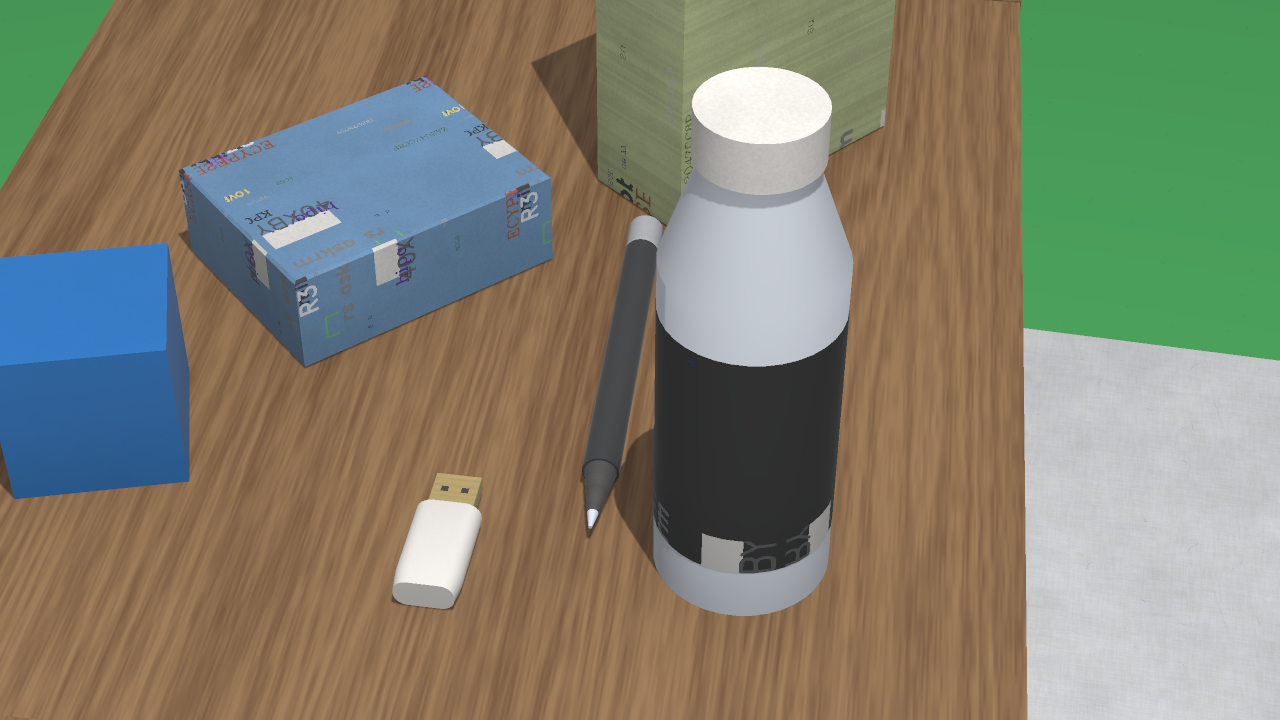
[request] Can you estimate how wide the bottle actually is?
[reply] 43 millimeters
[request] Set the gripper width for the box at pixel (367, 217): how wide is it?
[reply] 93 millimeters
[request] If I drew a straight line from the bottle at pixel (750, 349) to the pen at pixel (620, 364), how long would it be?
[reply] 117 millimeters
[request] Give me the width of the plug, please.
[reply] 17 millimeters
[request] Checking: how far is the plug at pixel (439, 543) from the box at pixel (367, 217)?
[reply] 112 millimeters
